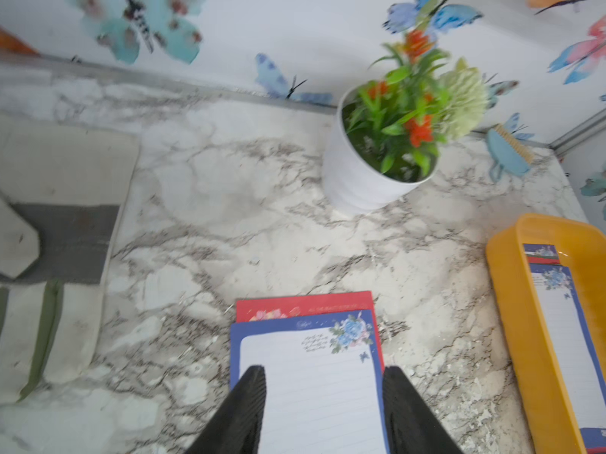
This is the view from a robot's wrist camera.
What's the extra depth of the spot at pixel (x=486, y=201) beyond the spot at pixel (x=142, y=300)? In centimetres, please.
18.9 centimetres.
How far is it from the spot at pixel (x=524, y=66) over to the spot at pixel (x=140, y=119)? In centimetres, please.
60.0 centimetres.
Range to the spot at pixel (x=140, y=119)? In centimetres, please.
32.4 centimetres.
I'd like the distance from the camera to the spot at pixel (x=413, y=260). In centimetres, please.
35.8 centimetres.
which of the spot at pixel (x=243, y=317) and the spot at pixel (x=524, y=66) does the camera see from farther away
The spot at pixel (x=524, y=66).
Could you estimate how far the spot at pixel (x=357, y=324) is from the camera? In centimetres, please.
30.1 centimetres.
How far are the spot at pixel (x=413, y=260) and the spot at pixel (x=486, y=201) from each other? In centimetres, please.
21.9 centimetres.
